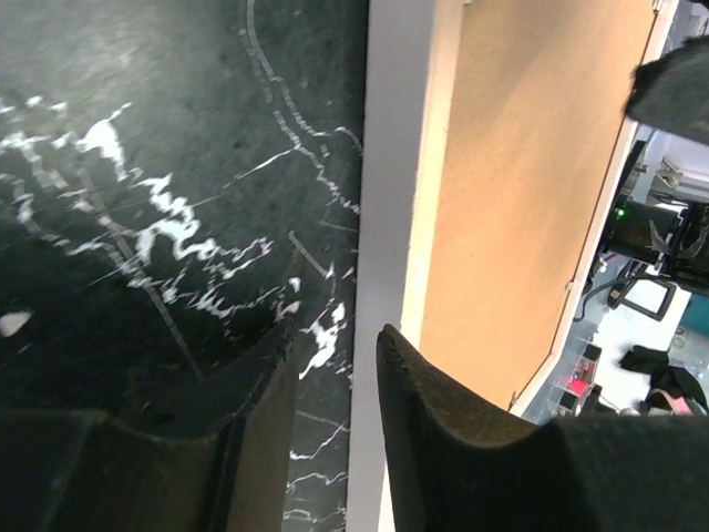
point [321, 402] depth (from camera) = 7.3 inches.
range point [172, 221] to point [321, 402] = 4.2 inches.
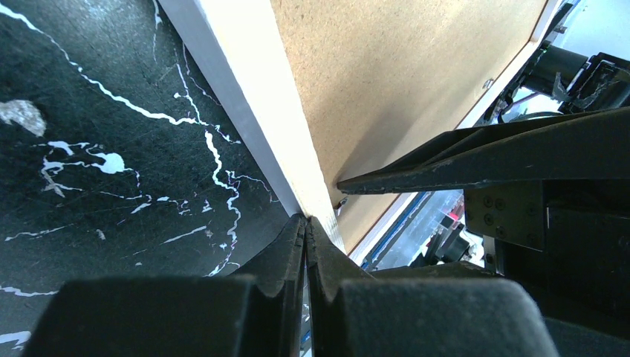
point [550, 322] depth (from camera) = 4.9 inches.
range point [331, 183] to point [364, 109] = 1.7 inches.
